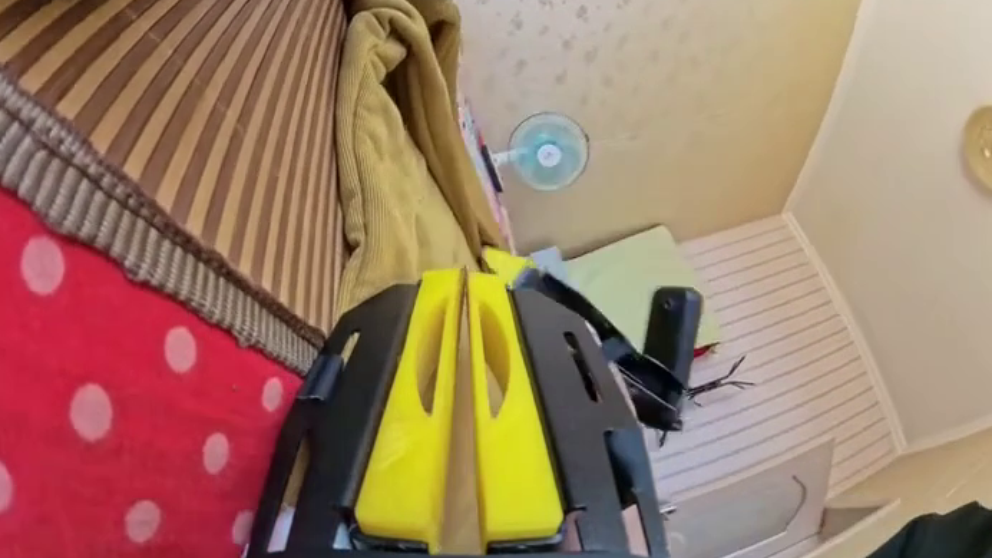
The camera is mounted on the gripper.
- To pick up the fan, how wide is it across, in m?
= 0.38
